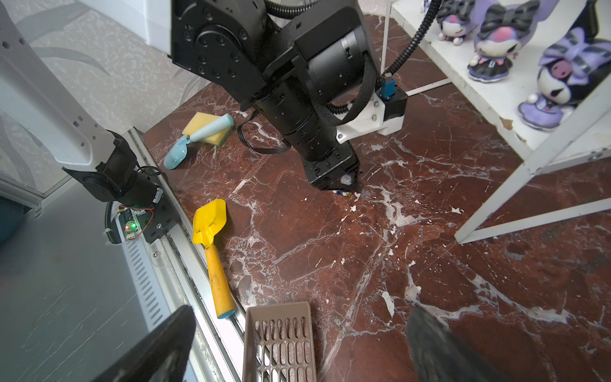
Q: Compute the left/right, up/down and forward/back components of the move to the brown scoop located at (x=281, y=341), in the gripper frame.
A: left by 0.8 in, down by 7.9 in, forward by 4.2 in
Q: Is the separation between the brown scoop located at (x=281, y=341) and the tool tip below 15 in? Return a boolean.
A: true
